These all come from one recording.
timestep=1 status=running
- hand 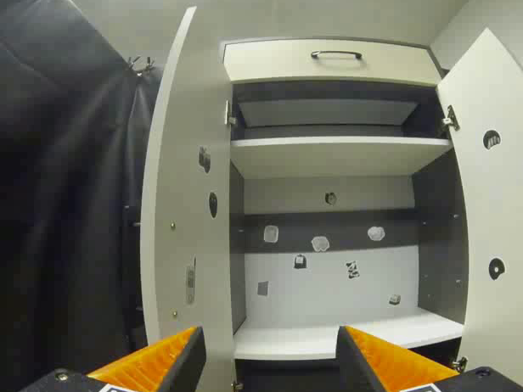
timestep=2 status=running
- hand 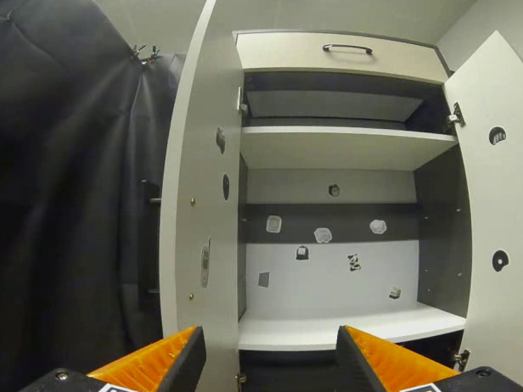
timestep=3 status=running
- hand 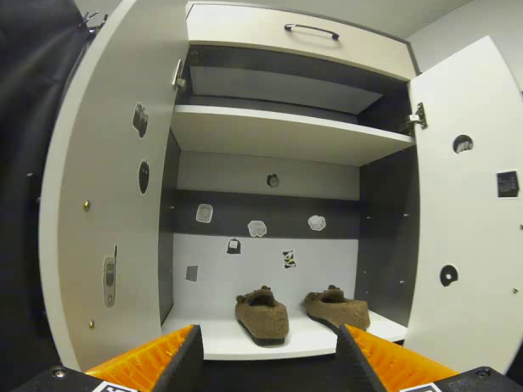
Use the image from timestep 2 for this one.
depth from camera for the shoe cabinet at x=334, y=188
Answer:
Roughly 699mm.
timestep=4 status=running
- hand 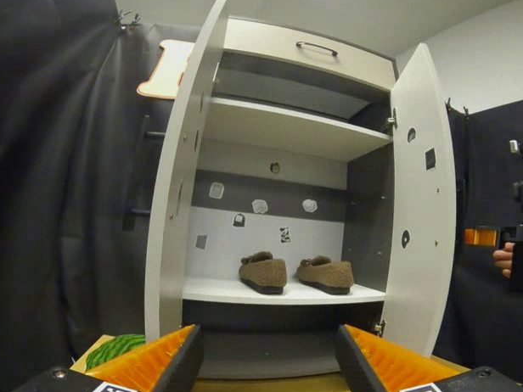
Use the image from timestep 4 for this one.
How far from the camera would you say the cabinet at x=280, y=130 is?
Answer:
It's 668mm away.
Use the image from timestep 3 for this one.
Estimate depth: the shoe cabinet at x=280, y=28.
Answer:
The camera is 452mm from the shoe cabinet at x=280, y=28.
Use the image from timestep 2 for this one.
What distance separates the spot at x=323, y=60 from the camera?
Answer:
Maybe 514mm.
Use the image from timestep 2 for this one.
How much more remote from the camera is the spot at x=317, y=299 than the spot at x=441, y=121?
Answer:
Just about 137mm.
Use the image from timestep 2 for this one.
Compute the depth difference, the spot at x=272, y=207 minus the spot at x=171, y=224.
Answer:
500mm, approximately.
